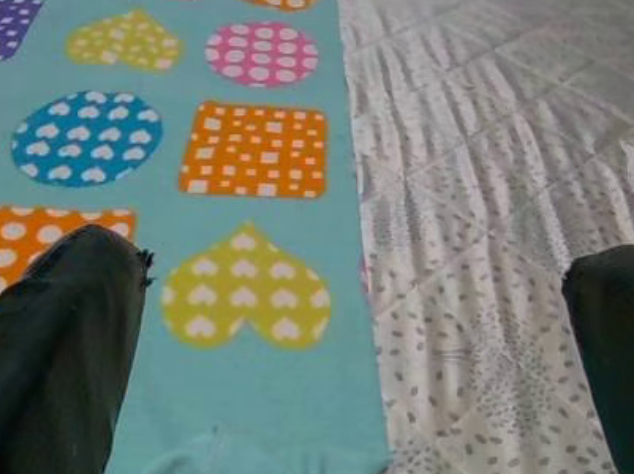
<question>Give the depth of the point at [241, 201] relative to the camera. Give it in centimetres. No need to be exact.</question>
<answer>56</answer>
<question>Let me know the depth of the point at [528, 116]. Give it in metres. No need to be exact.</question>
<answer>0.71</answer>
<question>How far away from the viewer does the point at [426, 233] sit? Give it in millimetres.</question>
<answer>565</answer>
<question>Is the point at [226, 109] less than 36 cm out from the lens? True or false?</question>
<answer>false</answer>
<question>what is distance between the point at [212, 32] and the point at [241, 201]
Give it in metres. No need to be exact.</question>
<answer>0.28</answer>
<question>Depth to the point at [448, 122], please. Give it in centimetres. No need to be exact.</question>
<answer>68</answer>
